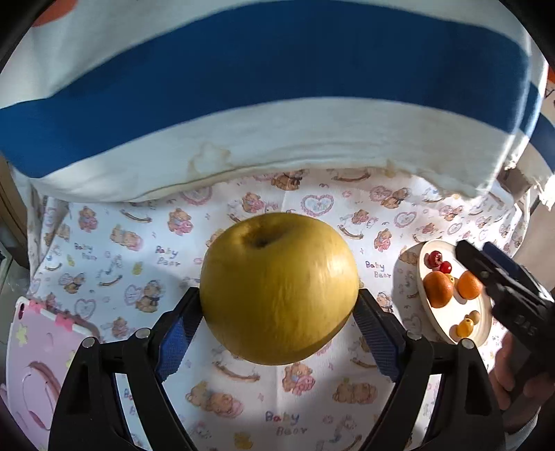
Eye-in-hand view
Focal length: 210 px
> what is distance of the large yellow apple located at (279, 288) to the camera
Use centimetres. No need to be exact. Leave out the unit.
7
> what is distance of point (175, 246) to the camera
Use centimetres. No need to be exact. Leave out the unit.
23
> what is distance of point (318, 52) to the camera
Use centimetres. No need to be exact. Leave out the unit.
8
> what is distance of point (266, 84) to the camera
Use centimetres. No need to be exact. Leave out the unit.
9
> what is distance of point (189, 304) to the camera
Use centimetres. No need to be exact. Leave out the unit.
9
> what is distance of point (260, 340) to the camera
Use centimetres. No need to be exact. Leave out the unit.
7
